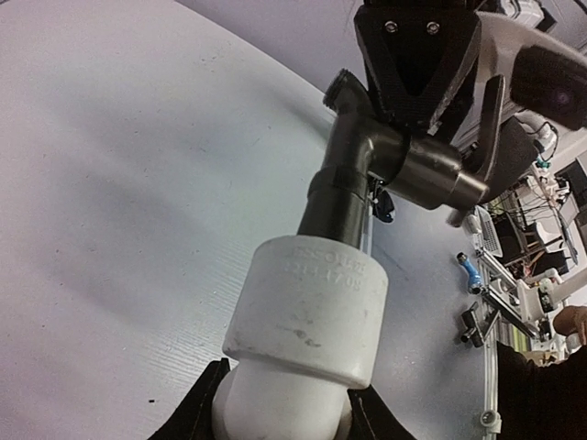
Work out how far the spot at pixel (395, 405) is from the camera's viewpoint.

approx. 39.2cm

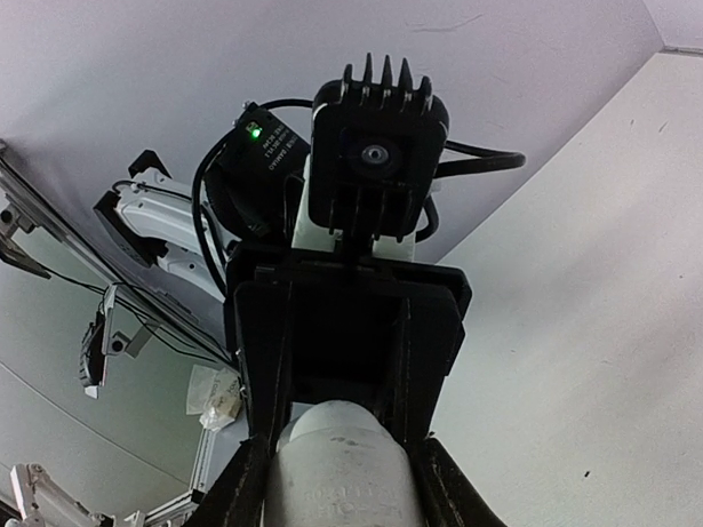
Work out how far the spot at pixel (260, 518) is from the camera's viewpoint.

approx. 7.9cm

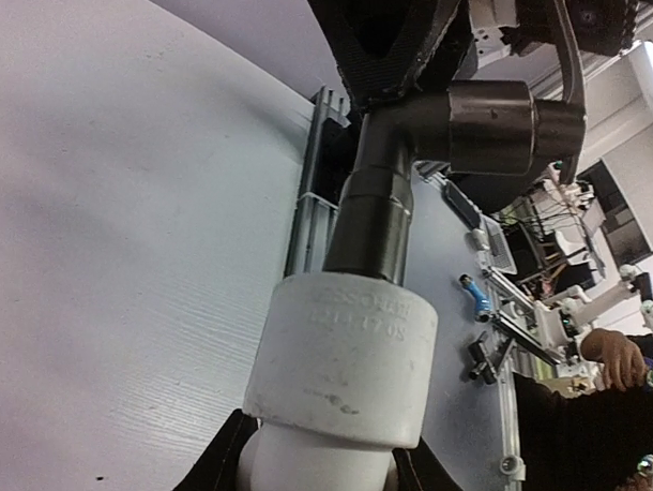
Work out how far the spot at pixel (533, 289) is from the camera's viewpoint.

approx. 290.0cm

